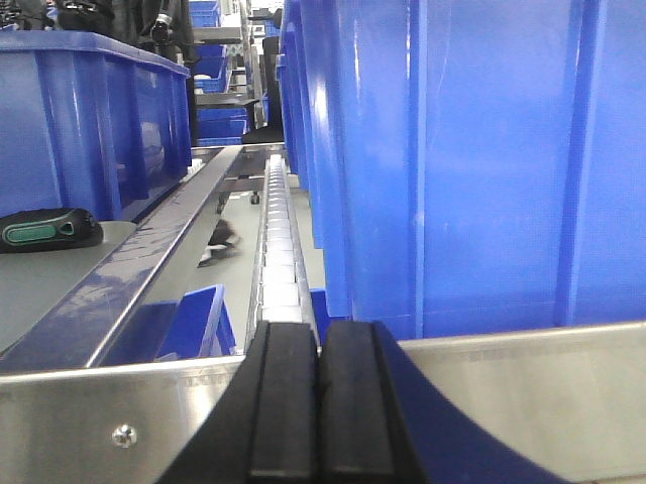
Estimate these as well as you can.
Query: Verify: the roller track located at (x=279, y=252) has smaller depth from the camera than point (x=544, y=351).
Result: no
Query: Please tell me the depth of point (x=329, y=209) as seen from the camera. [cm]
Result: about 26.6 cm
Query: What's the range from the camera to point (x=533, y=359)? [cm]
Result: about 19.5 cm
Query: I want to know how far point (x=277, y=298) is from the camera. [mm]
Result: about 297 mm
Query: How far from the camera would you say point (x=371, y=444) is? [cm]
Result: about 7.2 cm
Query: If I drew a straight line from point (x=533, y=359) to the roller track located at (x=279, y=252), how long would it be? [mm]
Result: about 232 mm
